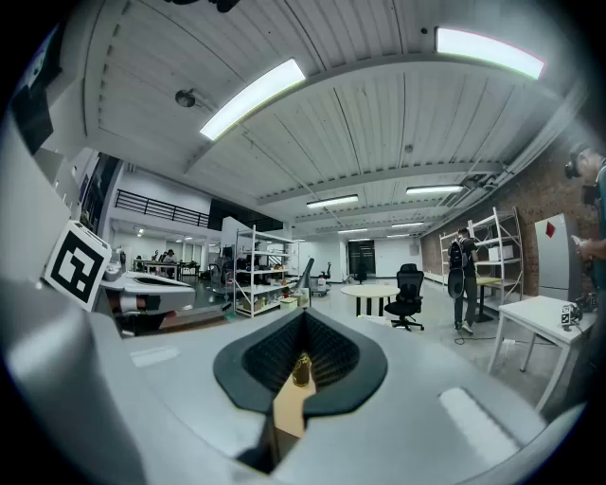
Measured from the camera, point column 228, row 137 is 128 centimetres away.
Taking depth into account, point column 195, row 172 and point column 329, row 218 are 362 centimetres apart.
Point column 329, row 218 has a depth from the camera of 437 centimetres.
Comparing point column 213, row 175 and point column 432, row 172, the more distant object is point column 213, row 175.
